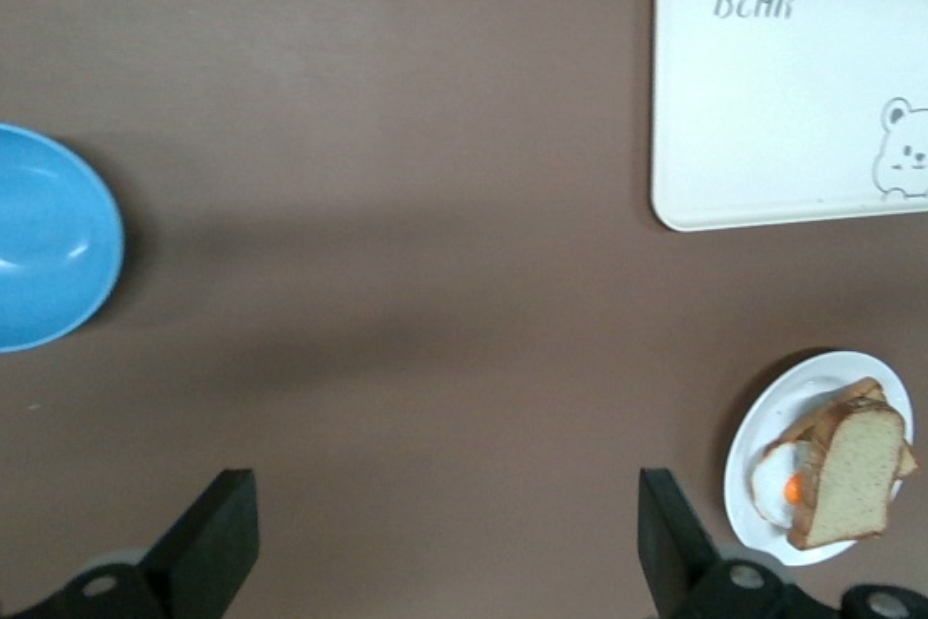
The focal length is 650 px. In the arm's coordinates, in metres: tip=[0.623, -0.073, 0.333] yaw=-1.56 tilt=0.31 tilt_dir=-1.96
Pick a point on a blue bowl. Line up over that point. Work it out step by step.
Blue bowl: at (37, 231)
Where the gripper would land: (346, 235)
Offset right in the image ≈ -0.193 m
Offset up in the image ≈ 0.021 m
Image right, in the arm's axes = (cos(yaw), sin(yaw)) = (cos(-1.56), sin(-1.56)) = (0.011, -1.000)
Image up, in the arm's axes = (-sin(yaw), cos(yaw)) = (1.000, 0.011)
Move = offset right * image right + offset up * image up = -0.193 * (0.011, -1.000) + 0.021 * (1.000, 0.011) = (0.019, 0.193) m
Goal = tip + move = (0.623, -0.073) + (0.019, 0.193) = (0.642, 0.120) m
Length of the move = sqrt(0.019^2 + 0.193^2) = 0.194 m
Lined up already (within 0.02 m)? 0.194 >= 0.02, so no
